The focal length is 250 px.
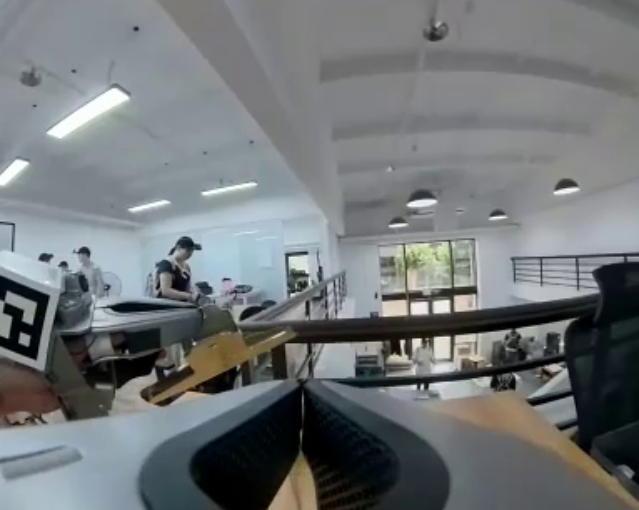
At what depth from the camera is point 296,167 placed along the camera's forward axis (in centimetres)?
240.1

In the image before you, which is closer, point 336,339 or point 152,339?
point 152,339

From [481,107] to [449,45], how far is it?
1702 mm

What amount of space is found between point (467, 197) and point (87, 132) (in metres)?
9.17

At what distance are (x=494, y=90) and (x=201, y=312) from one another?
4.95 m

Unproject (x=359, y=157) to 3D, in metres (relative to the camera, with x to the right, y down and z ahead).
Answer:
(0.894, -2.163, 5.394)

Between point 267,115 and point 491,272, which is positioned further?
point 491,272

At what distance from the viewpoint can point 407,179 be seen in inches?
253.01

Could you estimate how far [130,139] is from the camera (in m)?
3.71

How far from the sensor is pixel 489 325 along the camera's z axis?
31.45 inches

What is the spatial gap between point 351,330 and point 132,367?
2.504 feet

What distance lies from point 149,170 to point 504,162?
8.35m

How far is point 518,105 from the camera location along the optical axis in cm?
345.9

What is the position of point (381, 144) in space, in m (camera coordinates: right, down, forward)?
(1.257, -2.247, 4.847)

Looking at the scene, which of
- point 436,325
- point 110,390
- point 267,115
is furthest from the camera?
point 267,115

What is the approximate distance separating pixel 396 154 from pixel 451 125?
1401mm

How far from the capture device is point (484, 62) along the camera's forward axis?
2.64 meters

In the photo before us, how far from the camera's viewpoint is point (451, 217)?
22.638 ft

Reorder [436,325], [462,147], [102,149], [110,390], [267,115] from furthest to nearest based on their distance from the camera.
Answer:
[462,147], [102,149], [267,115], [436,325], [110,390]

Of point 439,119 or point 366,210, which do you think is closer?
point 439,119

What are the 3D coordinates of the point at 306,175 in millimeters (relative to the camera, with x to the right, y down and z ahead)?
(-142, -869, 2698)

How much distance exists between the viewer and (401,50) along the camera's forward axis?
8.577ft

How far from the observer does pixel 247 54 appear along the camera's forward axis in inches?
36.86
